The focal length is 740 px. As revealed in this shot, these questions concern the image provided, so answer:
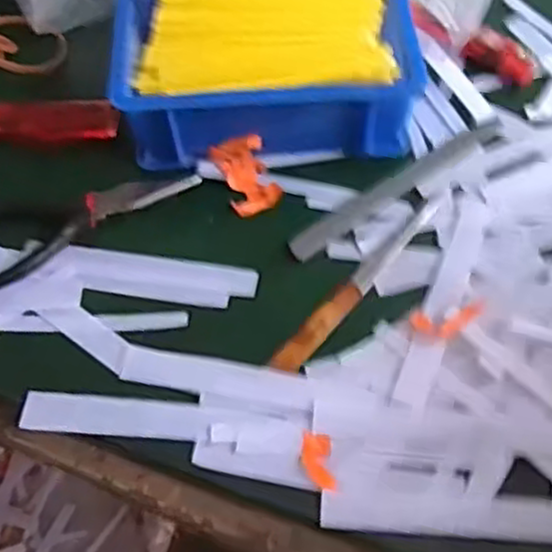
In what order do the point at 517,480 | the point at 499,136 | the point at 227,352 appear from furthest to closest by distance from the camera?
the point at 499,136 > the point at 227,352 > the point at 517,480

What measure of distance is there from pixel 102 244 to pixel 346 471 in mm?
158

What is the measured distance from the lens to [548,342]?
0.33m

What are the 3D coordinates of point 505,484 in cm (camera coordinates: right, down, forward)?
(9.4, 8.5, 30.4)

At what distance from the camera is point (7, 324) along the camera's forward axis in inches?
13.79

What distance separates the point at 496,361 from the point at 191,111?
7.13 inches

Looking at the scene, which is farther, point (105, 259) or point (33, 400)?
point (105, 259)

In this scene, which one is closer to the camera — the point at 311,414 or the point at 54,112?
the point at 311,414

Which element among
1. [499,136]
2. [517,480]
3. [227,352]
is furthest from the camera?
[499,136]

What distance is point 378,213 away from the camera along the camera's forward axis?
36.6cm

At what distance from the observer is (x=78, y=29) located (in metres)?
0.43

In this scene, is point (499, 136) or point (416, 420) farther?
point (499, 136)

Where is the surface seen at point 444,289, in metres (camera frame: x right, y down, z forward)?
(0.079, 0.007, 0.343)

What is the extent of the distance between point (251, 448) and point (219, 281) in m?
0.08

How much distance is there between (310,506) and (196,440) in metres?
0.05

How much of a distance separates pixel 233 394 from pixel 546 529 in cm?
13.9

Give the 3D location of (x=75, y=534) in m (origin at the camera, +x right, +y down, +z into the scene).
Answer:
(-0.233, 0.301, 0.920)

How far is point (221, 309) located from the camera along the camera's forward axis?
0.35 meters

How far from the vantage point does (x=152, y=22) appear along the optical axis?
0.37 m

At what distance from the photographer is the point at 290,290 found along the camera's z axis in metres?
0.35

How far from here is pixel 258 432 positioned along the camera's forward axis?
1.032 ft

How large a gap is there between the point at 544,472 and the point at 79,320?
0.21 metres

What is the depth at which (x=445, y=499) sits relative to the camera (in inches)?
11.92
